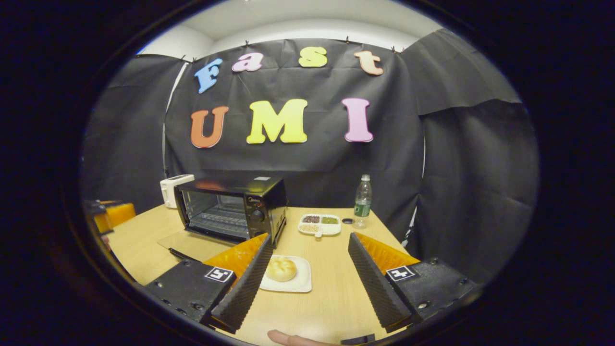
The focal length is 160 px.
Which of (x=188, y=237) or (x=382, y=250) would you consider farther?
(x=188, y=237)

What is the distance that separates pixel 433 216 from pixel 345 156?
636 mm

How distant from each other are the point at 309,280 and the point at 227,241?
0.275 m

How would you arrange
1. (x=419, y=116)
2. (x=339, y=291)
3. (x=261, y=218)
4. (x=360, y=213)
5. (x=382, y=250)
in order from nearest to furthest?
(x=382, y=250) < (x=339, y=291) < (x=261, y=218) < (x=360, y=213) < (x=419, y=116)

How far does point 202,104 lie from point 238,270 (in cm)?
117.8

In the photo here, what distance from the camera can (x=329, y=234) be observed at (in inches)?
19.04

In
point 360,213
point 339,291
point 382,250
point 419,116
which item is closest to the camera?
point 382,250

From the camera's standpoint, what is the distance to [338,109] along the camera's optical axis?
0.788 metres

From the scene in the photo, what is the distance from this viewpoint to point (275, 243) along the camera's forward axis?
40.5 cm

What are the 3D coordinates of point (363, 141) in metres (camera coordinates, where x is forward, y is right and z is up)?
(0.793, 0.305, 0.219)

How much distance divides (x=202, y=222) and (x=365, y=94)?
42.62 inches

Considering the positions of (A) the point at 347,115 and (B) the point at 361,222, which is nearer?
(B) the point at 361,222

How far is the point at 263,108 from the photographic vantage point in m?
0.803

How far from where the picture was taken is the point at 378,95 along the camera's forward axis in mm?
743

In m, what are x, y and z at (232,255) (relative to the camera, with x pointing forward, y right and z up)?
(0.095, -0.060, -0.071)

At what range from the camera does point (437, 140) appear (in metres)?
0.598

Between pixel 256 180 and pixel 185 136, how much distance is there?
84.6 cm

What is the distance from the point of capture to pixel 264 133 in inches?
32.30

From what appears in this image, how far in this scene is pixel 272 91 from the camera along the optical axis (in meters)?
0.784

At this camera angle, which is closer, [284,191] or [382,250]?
[382,250]

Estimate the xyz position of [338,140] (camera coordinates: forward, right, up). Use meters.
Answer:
(0.805, 0.161, 0.221)

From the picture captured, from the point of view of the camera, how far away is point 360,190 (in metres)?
0.512

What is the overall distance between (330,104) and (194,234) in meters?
0.967
